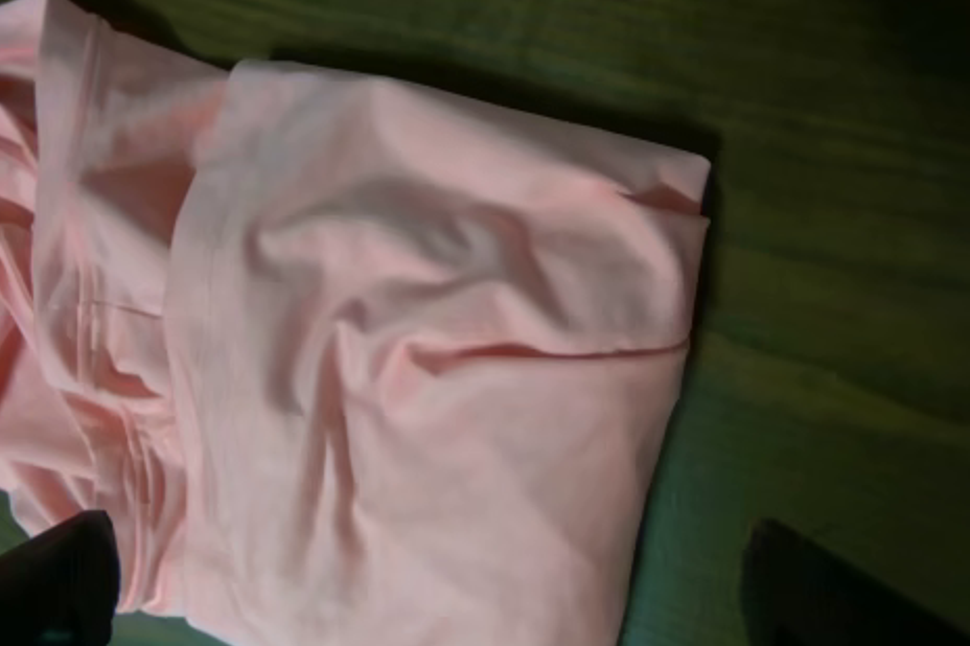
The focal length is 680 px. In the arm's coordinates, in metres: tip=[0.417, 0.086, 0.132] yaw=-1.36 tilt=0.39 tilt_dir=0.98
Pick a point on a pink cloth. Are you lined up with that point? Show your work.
Pink cloth: at (270, 304)
Going straight down, the gripper lands at: (534, 387)
Gap right in the picture: about -0.082 m
Gap up in the picture: about 0.023 m
Picture right, in the arm's axes = (cos(yaw), sin(yaw)) = (cos(-1.36), sin(-1.36)) = (0.209, -0.978)
Picture up, in the arm's axes = (-sin(yaw), cos(yaw)) = (0.978, 0.209)
Move = gap right * picture right + gap up * picture up = -0.082 * (0.209, -0.978) + 0.023 * (0.978, 0.209) = (0.005, 0.085) m
New position = tip + move = (0.417, 0.086) + (0.005, 0.085) = (0.422, 0.171) m
Distance to move = sqrt(0.005^2 + 0.085^2) = 0.085 m
Lined up (within 0.02 m)? 0.085 >= 0.02, so no
